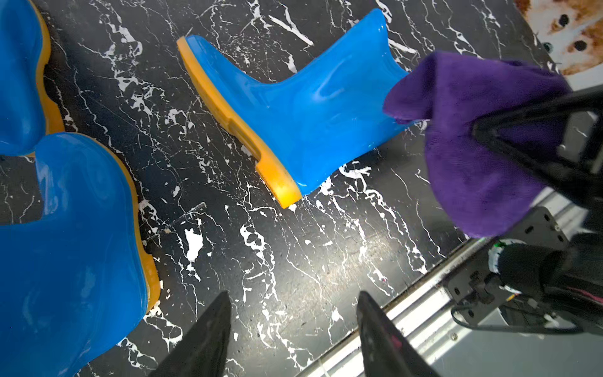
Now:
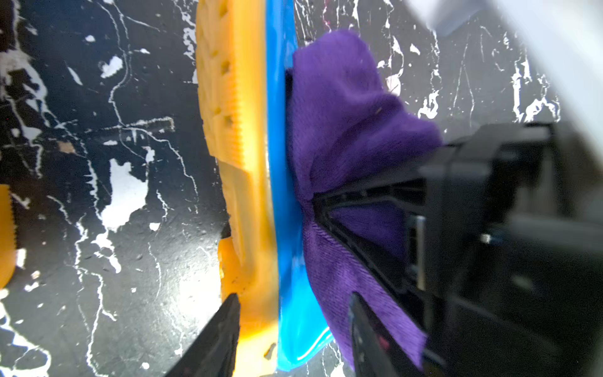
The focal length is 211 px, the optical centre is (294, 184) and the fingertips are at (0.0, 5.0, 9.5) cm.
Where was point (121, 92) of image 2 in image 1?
[182, 199]
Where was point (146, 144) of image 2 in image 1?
[196, 217]
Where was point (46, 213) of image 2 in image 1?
[166, 262]
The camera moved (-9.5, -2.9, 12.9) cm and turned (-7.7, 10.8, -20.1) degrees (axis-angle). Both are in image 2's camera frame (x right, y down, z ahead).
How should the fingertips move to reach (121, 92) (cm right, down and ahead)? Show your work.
In image 1: (182, 199)
Lens distortion: small, but non-square pixels can throw off triangulation
Depth ≈ 13.1 cm
Right of the camera ≈ -10.8 cm
Down from the camera ≈ -5.4 cm
Offset = (right, down, depth) - fingertips = (-10.8, -5.4, 13.1) - (0.0, 5.0, 9.5) = (-10.8, -10.4, 3.6) cm
Between the fingers? no
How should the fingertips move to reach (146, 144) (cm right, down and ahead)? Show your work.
In image 1: (196, 217)
Lens distortion: small
Corrected for the turn = (196, 217) rotated by (7.7, -10.8, 20.1) degrees = (142, 144)
Disparity in x = 142 - 146 = -4 px, too small to triangulate
Depth ≈ 13.6 cm
Right of the camera ≈ -9.6 cm
Down from the camera ≈ -2.4 cm
Offset = (right, down, depth) - fingertips = (-9.6, -2.4, 13.6) - (0.0, 5.0, 9.5) = (-9.6, -7.4, 4.1) cm
Between the fingers? no
